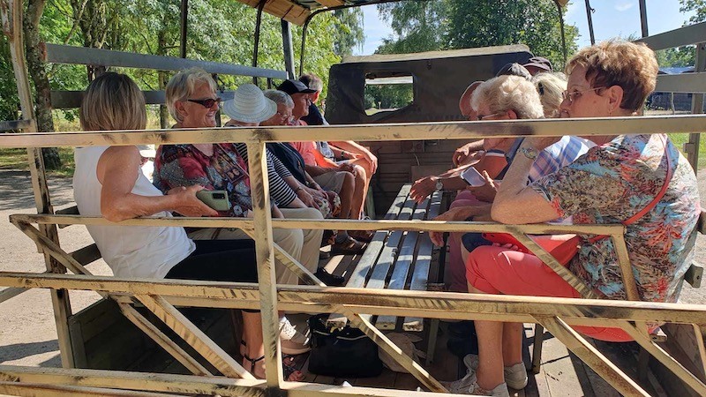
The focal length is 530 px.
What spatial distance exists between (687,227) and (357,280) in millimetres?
1318

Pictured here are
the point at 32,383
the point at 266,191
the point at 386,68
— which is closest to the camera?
the point at 266,191

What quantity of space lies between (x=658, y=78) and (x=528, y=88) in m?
0.95

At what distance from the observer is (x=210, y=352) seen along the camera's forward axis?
1537 mm

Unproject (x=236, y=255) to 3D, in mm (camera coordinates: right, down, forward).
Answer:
(-530, 260, 2402)

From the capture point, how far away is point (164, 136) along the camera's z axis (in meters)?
1.40

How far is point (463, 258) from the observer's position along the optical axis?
254cm

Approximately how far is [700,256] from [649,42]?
141 inches

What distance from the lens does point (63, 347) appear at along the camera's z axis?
2.15m

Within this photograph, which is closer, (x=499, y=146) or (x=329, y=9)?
(x=499, y=146)

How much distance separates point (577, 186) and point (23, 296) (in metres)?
4.55

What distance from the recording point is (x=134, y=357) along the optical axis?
260 centimetres

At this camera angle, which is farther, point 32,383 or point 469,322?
point 469,322

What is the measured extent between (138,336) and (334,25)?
16998 mm

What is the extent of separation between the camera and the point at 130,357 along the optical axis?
2.56 metres

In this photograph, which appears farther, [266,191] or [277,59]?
[277,59]

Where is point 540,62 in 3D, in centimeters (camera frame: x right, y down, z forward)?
(141, -103, 395)

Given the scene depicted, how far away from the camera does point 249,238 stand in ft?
8.70

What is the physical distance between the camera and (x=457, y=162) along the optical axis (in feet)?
12.6

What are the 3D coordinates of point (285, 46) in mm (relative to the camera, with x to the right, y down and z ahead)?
(-698, -1574, 5434)

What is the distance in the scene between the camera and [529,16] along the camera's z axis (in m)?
18.8

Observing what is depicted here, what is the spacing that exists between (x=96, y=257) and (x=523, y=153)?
1988mm

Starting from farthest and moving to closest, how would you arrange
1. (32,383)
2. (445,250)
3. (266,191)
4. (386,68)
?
(386,68) → (445,250) → (32,383) → (266,191)
